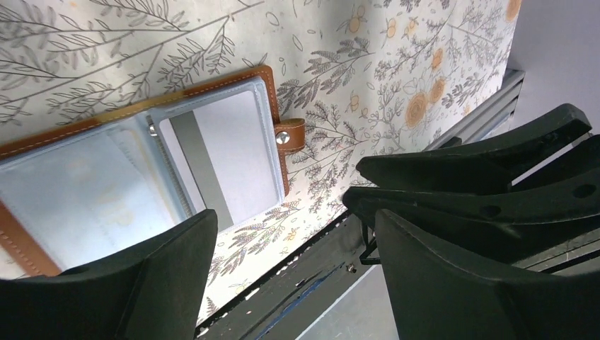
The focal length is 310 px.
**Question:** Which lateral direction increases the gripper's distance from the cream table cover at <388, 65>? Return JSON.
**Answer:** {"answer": "left"}

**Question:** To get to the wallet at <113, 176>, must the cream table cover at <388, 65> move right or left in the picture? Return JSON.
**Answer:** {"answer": "left"}

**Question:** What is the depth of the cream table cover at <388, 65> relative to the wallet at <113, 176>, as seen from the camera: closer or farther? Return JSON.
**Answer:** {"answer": "farther"}

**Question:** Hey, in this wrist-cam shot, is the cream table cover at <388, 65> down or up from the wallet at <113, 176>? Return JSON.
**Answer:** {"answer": "up"}

